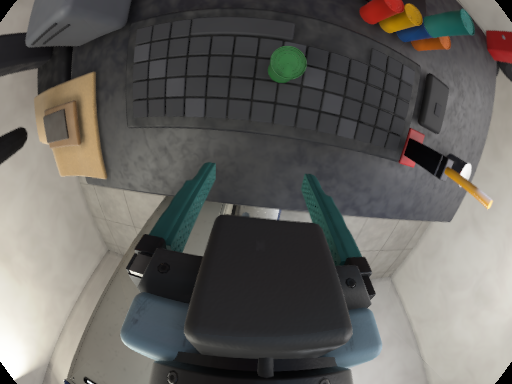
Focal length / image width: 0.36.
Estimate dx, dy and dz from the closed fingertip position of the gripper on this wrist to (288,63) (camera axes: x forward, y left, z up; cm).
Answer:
(7.2, -4.8, 18.8)

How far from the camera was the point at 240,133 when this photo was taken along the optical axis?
1.479ft

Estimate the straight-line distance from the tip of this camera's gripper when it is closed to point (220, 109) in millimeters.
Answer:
297

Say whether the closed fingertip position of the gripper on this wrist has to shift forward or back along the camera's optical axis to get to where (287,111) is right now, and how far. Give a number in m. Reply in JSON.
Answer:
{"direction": "forward", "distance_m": 0.223}

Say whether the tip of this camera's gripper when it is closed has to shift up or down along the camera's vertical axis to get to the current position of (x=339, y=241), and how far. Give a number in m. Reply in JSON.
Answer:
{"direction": "down", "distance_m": 0.041}

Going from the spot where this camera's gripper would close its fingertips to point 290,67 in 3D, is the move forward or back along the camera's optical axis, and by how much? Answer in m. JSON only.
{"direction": "forward", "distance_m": 0.074}

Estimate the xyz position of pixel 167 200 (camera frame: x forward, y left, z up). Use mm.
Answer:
(646, 335, -32)

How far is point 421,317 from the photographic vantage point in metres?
1.33

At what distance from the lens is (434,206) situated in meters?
0.55

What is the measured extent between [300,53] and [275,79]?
0.10 metres

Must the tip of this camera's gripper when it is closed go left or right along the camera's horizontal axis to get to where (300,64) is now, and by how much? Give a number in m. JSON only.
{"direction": "right", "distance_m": 0.067}

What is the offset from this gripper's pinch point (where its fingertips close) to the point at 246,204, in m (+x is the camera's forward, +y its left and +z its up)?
(0.393, 0.032, -0.053)

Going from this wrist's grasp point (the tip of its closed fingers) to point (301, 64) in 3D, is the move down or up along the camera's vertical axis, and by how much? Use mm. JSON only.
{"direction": "up", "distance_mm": 188}

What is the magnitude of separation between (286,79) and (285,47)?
0.06m

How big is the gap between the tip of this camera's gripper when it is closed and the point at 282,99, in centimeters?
29.0

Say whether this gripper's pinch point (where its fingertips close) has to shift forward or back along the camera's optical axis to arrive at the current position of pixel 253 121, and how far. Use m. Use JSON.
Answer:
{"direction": "forward", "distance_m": 0.246}

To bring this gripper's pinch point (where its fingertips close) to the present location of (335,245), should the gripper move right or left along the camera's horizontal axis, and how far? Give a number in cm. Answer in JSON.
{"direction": "right", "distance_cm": 3.9}

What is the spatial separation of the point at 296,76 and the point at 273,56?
0.05 m

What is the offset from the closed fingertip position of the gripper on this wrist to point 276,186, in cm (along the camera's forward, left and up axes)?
(35.8, -5.5, 0.1)

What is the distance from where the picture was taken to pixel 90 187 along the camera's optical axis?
5.077 ft
